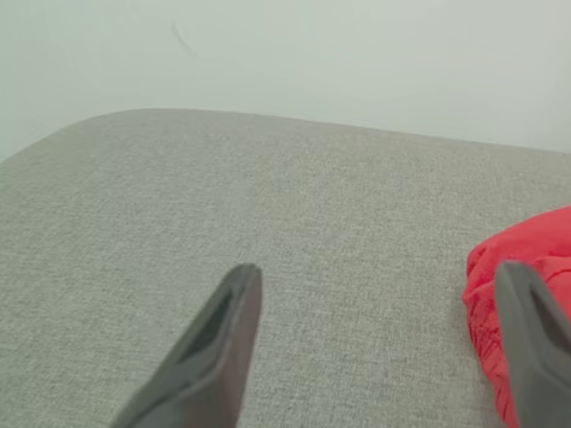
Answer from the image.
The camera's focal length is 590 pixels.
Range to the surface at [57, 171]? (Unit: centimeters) From the viewpoint of this photo, the surface at [57, 171] is 42.8 centimetres away.
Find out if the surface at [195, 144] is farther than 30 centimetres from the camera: yep
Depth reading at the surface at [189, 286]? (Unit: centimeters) The camera's distance to the surface at [189, 286] comes out to 28.9 centimetres.
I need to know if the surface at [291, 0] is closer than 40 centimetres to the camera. nope
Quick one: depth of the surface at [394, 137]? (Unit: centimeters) As far as I can tell, the surface at [394, 137] is 45.5 centimetres from the camera.
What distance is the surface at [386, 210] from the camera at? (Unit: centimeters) Relative to the camera, the surface at [386, 210] sits at a depth of 34.0 centimetres.
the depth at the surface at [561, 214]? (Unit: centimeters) The scene depth at the surface at [561, 214] is 26.8 centimetres.
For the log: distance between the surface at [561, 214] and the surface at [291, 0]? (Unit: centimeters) The 3D distance between the surface at [561, 214] and the surface at [291, 0] comes to 43.3 centimetres.
